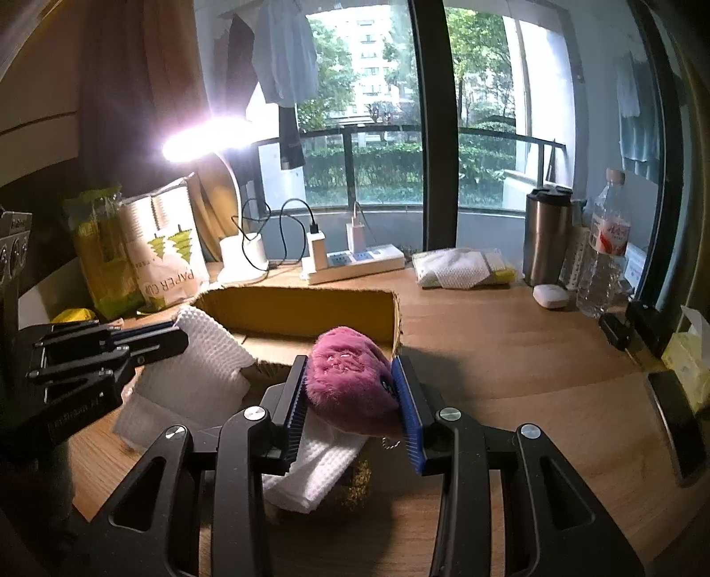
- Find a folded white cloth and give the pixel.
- (320, 471)
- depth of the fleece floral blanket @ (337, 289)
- I can't tell, because I don't see any fleece floral blanket.
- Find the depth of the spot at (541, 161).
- 156.4 centimetres
